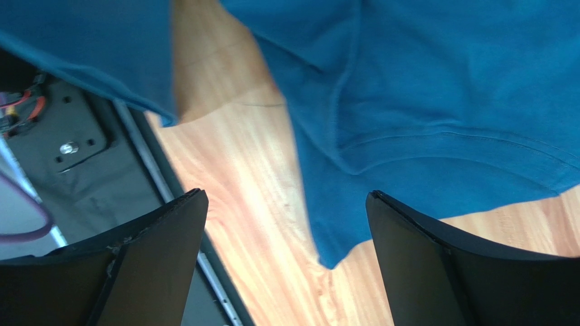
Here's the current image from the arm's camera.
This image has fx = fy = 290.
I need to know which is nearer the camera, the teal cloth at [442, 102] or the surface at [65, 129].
teal cloth at [442, 102]
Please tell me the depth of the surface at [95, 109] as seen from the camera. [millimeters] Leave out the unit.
252
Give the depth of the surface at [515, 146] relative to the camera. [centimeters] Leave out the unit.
20.3
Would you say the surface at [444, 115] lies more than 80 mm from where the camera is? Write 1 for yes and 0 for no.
1
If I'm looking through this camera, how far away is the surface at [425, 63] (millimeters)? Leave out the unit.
202
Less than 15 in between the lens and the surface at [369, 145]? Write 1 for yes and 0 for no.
1
